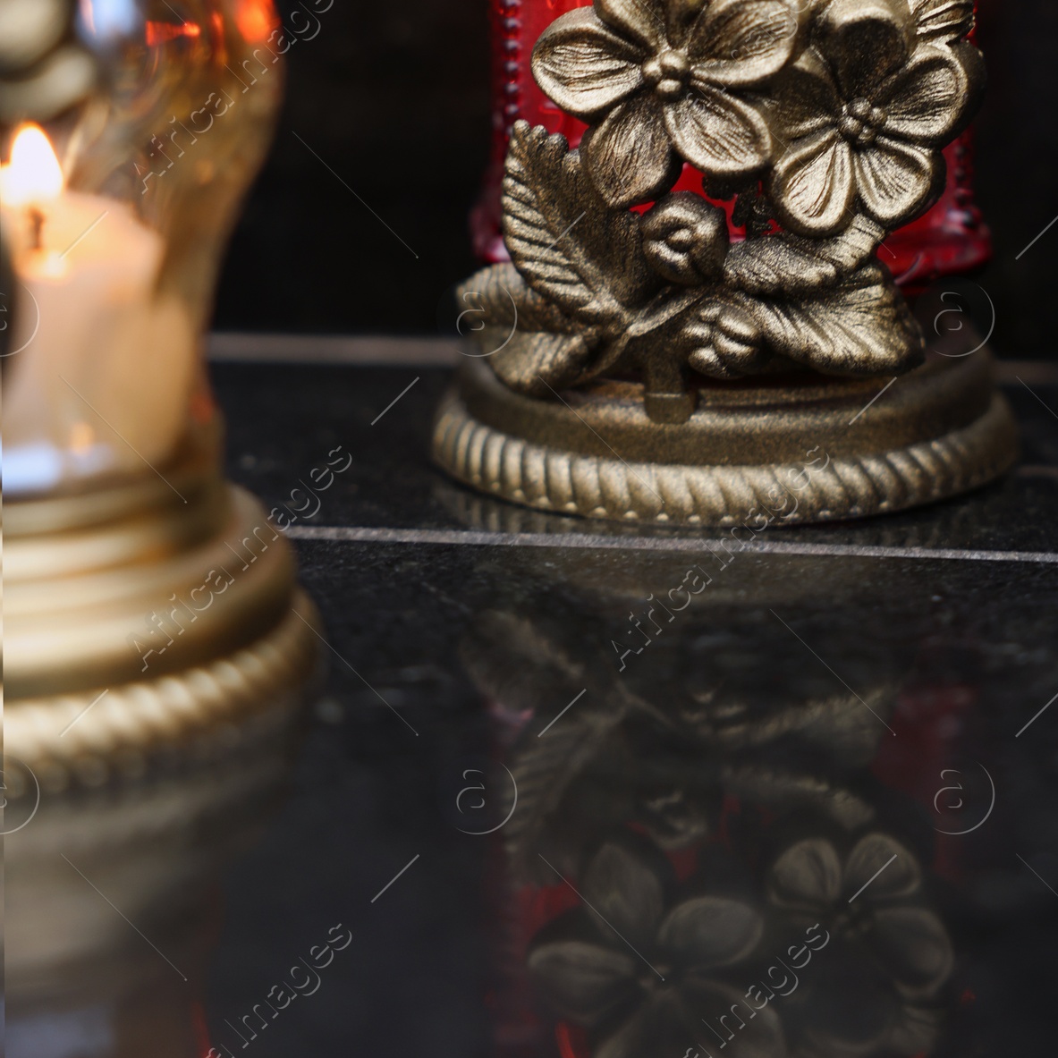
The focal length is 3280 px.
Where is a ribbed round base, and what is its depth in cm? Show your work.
Location: (730, 448)
Endpoints: (434, 452), (1013, 439)
Apparent span = sqrt((1013 - 434)**2 + (452 - 439)**2) = 579 px
Real span ~ 10.5 cm
Depth = focal length * real span / apparent span = 3280 * 10.5 / 579 = 59.5 cm
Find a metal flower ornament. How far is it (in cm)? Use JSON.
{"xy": [756, 71], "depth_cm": 56.9}
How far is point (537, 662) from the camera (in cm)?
55.4
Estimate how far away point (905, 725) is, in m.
0.535
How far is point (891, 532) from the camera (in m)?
0.599
